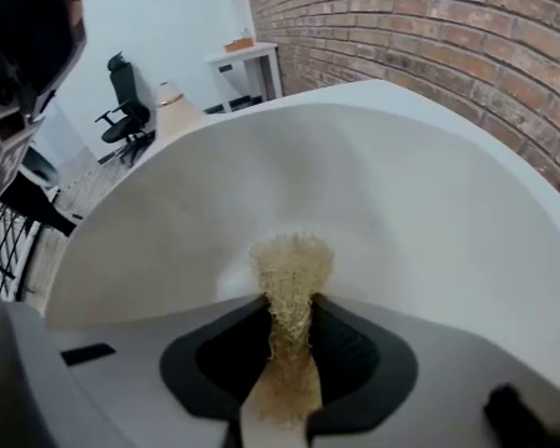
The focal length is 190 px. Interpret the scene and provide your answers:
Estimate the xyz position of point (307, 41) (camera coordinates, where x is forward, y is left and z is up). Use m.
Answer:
(0.819, -0.154, 1.085)

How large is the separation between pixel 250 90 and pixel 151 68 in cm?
126.0

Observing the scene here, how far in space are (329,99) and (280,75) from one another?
5.171ft

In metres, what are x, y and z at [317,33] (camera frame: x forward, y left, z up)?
(0.692, -0.190, 1.005)

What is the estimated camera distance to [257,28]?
1394 mm

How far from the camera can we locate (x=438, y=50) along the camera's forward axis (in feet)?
0.916

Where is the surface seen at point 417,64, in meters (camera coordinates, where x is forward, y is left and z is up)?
(0.366, -0.417, 0.474)

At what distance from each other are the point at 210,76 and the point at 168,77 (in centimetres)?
50.3

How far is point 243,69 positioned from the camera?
1.897m

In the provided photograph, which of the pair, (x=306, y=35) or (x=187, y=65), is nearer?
(x=306, y=35)

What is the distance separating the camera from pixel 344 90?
399 mm

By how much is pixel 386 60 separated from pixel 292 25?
876 mm

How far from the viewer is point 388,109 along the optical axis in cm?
31.5

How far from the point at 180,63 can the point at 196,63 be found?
0.633 feet

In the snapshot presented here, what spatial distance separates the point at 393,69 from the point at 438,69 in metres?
0.186

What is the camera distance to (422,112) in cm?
29.2

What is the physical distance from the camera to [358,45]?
1.721 ft

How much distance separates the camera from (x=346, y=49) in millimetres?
599

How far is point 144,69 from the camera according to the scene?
147.3 cm
